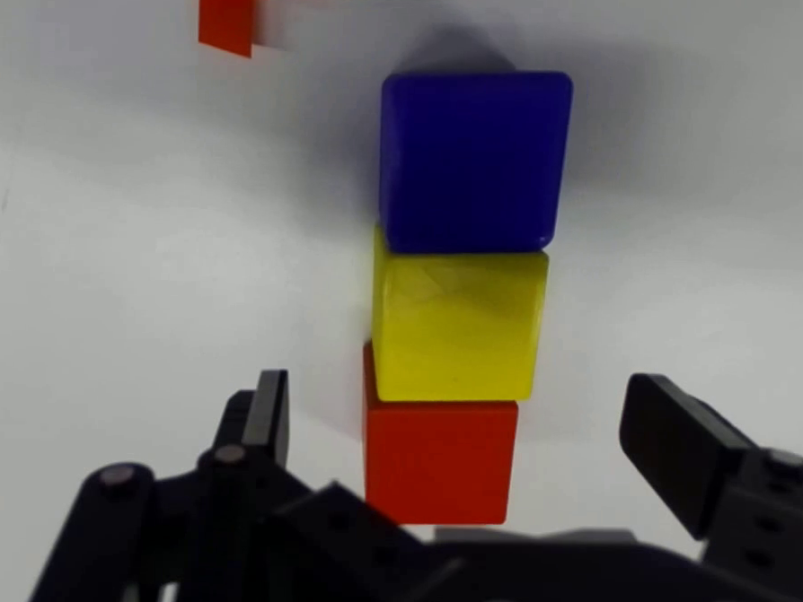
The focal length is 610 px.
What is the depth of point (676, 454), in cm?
13.5
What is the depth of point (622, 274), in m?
0.23
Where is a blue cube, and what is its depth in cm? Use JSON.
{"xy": [476, 164], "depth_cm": 17.1}
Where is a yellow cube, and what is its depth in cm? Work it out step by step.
Position in the image: (463, 325)
Edges: (372, 313), (541, 318)
Size in the image = sqrt((541 - 372)**2 + (318 - 313)**2) = 169 px
True size ~ 5.2 cm
Depth = focal length * true size / size in the image = 610 * 5.2 / 169 = 18.8 cm
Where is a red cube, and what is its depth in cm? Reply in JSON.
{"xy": [445, 464], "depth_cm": 20.9}
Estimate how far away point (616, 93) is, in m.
0.21
